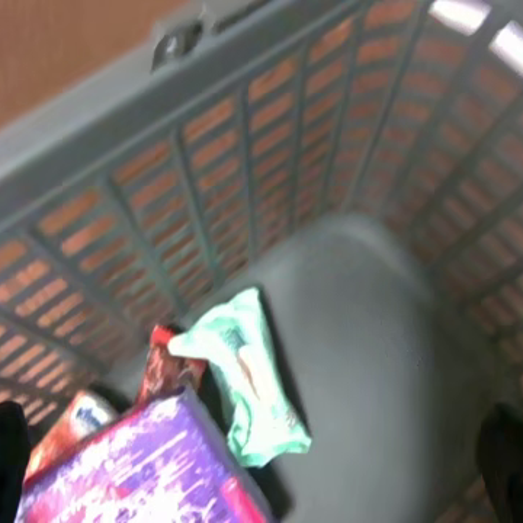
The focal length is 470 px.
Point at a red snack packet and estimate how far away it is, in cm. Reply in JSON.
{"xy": [172, 371], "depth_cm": 35.3}
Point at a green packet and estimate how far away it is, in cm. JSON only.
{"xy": [227, 340], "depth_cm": 34.8}
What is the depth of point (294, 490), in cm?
35.0
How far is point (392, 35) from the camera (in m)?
0.244
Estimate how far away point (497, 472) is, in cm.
8.8
